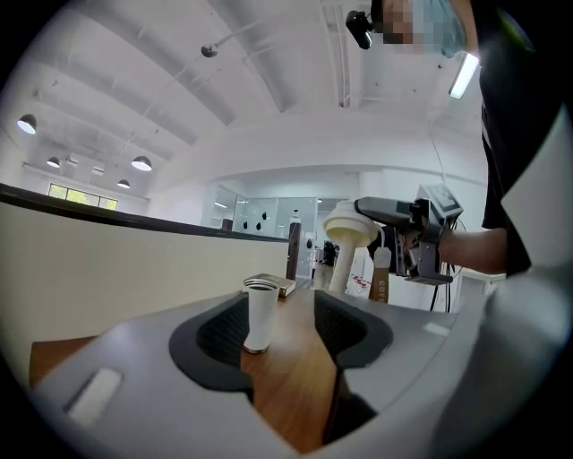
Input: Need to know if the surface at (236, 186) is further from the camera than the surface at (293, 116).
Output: yes
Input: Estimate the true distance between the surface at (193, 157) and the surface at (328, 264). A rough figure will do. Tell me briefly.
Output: approx 5.7 m
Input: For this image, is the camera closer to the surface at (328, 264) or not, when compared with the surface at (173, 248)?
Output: no
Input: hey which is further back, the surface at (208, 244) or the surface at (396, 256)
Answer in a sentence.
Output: The surface at (208, 244), it's more distant.
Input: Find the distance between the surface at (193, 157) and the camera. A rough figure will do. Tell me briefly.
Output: Depth: 3.2 m.
